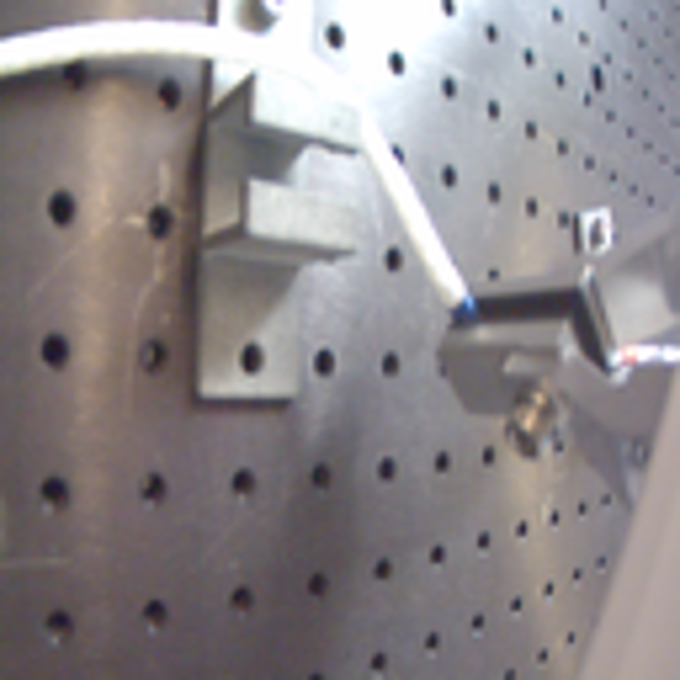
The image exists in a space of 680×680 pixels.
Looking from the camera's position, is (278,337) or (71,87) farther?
(278,337)

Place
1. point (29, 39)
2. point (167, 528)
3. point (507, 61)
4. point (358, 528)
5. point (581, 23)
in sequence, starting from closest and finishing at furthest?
point (29, 39)
point (167, 528)
point (358, 528)
point (507, 61)
point (581, 23)

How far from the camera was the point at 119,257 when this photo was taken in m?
0.123

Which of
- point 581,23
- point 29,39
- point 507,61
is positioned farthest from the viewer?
point 581,23

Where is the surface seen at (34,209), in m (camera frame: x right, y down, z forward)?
(-0.070, -0.023, 0.111)

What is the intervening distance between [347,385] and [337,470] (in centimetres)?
1.9

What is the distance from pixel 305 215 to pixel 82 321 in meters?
0.054

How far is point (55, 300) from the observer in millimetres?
115

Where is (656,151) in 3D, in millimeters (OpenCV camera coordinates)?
(190, -89, 298)

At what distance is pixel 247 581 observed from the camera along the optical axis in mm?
144

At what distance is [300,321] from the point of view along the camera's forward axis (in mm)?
149

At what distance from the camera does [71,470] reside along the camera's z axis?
4.61 inches

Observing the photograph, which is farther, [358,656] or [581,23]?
[581,23]

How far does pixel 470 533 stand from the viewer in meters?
0.195

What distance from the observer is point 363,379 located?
0.545 ft

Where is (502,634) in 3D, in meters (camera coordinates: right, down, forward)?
(0.064, 0.089, 0.210)

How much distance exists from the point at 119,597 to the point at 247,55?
0.103 m

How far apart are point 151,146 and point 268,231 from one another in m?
0.038

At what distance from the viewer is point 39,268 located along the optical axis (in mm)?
112

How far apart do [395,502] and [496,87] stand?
0.406 feet

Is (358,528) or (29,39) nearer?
(29,39)

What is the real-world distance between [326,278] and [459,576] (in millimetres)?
97

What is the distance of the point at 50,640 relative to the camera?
11.3 cm
